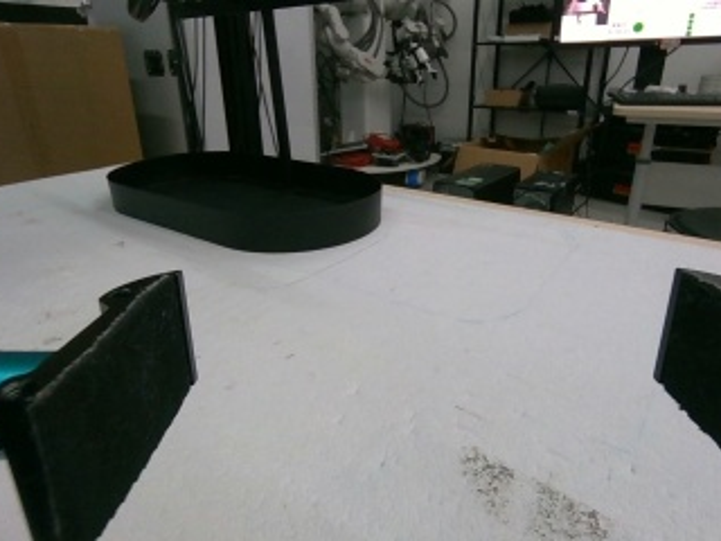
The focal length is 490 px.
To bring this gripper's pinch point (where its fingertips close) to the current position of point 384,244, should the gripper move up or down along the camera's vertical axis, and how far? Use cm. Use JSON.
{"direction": "up", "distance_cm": 2.6}

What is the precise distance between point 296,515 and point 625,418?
5.16 inches

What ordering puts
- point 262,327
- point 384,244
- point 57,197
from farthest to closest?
point 57,197 → point 384,244 → point 262,327

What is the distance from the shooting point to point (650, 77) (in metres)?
1.550

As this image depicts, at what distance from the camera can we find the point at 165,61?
226.6cm

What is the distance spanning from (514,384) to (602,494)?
0.201 ft

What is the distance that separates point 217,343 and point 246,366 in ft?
0.091

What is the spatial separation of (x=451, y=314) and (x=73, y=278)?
248mm

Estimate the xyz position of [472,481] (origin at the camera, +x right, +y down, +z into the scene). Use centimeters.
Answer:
(3.8, 7.2, 16.5)

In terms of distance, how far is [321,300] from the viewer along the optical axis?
0.289m

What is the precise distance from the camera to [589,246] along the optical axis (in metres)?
0.357

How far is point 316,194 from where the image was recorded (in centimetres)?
49.0

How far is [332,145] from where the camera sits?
3.347m

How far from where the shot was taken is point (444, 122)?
358.6 cm

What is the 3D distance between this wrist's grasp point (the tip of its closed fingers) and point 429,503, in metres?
0.083

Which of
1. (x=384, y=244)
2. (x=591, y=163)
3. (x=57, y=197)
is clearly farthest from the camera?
(x=591, y=163)

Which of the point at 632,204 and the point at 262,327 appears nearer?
the point at 262,327

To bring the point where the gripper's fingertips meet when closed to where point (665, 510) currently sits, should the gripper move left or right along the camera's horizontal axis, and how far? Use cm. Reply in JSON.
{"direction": "right", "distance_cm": 8.5}

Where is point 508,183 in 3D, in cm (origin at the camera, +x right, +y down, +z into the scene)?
(56.0, -32.9, 184.2)

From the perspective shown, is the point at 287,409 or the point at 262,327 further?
the point at 262,327

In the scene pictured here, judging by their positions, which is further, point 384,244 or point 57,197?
point 57,197

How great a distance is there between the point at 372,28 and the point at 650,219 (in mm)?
1943

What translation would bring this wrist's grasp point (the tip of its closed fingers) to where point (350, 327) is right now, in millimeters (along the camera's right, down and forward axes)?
(-17, 24, 149)

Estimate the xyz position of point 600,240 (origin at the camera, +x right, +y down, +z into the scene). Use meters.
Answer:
(0.183, -0.023, 0.369)

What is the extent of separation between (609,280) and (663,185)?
165.1 cm

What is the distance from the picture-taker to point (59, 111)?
1672mm

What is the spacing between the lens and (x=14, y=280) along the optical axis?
32.8 cm
